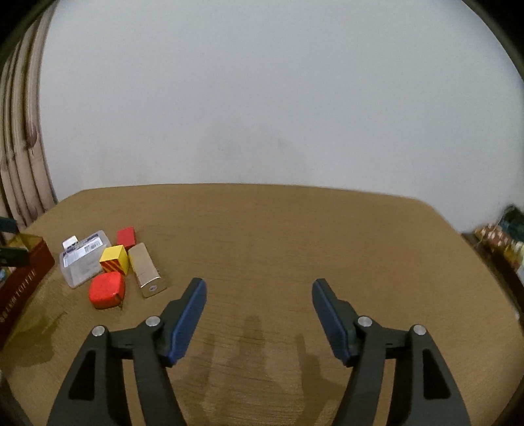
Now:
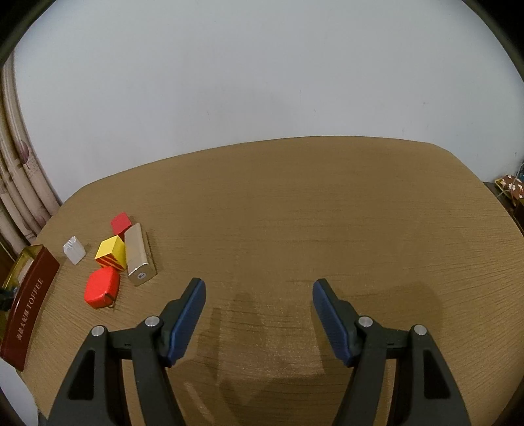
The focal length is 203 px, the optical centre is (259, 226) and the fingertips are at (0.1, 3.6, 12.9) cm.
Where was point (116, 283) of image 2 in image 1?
[122, 289]
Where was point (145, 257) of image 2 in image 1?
[156, 272]
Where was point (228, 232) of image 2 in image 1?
[231, 262]
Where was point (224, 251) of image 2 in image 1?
[226, 277]
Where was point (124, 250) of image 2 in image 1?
[128, 260]
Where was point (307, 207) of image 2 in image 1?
[301, 248]
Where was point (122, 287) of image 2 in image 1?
[128, 295]
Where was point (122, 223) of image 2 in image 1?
[128, 236]
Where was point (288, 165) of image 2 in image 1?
[287, 210]
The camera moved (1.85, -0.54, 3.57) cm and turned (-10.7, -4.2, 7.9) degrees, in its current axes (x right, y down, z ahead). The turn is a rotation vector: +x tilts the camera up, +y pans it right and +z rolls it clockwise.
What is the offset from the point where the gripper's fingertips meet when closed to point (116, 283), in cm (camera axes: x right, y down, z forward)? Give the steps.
In image 1: (122, 289)
Lens distortion: too large to triangulate
Estimated depth ≈ 16.4 cm
Right of the camera ≈ -14.7 cm
Down from the camera ≈ 5.9 cm
From the fingertips = (right, down, depth) − fingertips = (-14.7, 5.9, 16.4) − (0.1, 3.6, 12.9) = (-14.8, 2.3, 3.5) cm
If I closed now, would that point be between the fingertips? no
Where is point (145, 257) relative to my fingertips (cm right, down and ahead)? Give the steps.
In image 1: (156, 272)
Lens distortion: too large to triangulate
Estimated depth ≈ 17.0 cm
Right of the camera ≈ -10.9 cm
Down from the camera ≈ 3.0 cm
From the fingertips = (right, down, depth) − fingertips = (-10.9, 3.0, 17.0) − (0.1, 3.6, 12.9) = (-11.0, -0.6, 4.1) cm
If I closed now, would that point be between the fingertips? no
